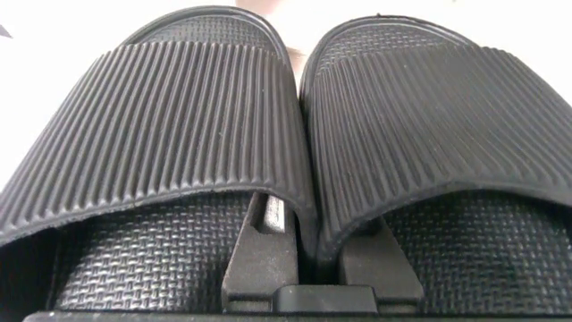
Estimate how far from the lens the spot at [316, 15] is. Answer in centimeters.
Looks like 37.8 centimeters.

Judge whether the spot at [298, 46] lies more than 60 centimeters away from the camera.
No.

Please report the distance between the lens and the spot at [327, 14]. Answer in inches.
Maybe 15.0 inches.

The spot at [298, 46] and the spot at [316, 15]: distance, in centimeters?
I'd say 6.0 centimeters.

